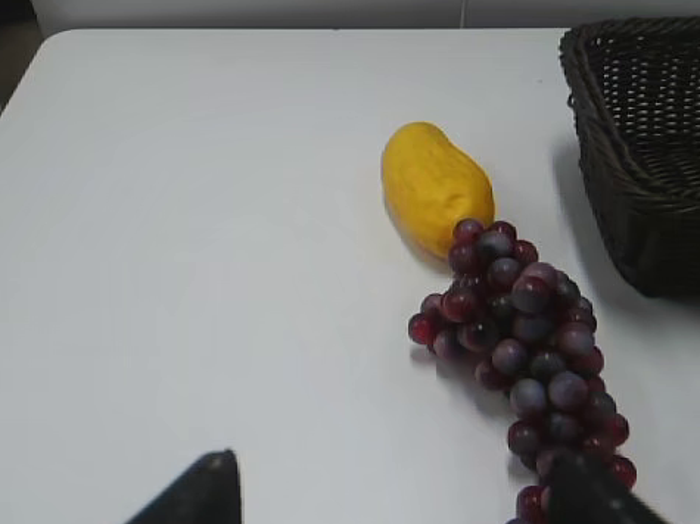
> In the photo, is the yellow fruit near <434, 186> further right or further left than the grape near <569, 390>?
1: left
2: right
1
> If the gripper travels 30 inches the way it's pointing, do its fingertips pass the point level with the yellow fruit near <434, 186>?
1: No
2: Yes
2
